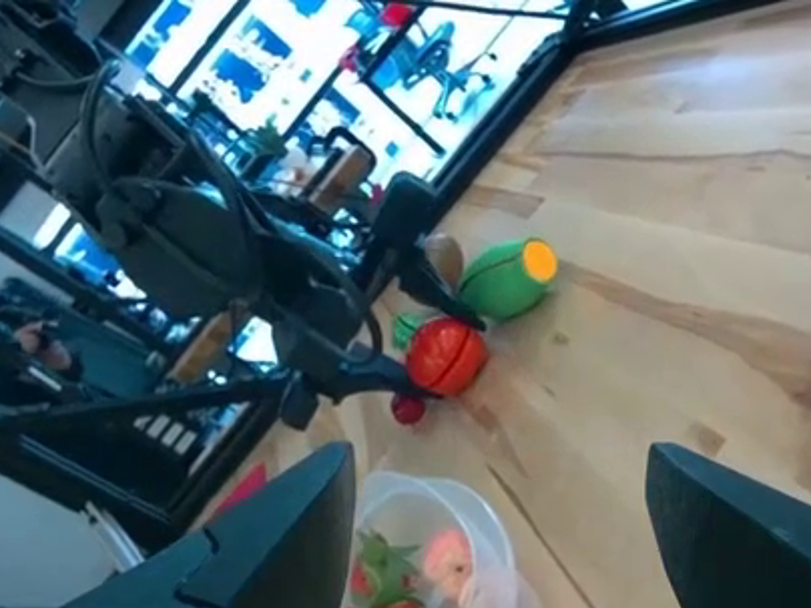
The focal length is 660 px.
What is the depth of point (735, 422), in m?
0.265
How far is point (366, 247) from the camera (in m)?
0.424
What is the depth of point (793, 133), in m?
0.350
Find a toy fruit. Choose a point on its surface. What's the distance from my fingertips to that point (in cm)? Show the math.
Where the fingertips would meet: at (519, 468), depth ≈ 10.9 cm
Toy fruit: at (448, 348), depth ≈ 43.3 cm
Forward = object depth - fingertip depth = 43.3 - 10.9 = 32.4 cm
Right of the fingertips ≈ -1.6 cm
Down from the fingertips ≈ -2.4 cm
Distance = √(forward² + right² + down²) = √(32.4² + (-1.6)² + (-2.4)²) = 32.5 cm
